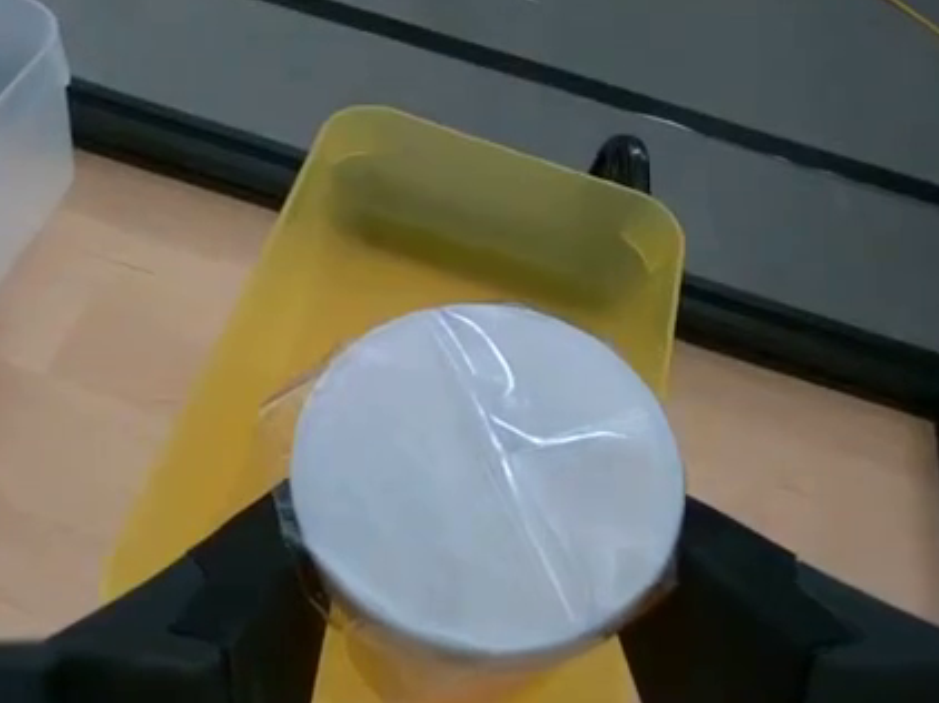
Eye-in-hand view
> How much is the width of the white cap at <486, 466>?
4.3cm
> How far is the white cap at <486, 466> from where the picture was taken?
7.9cm
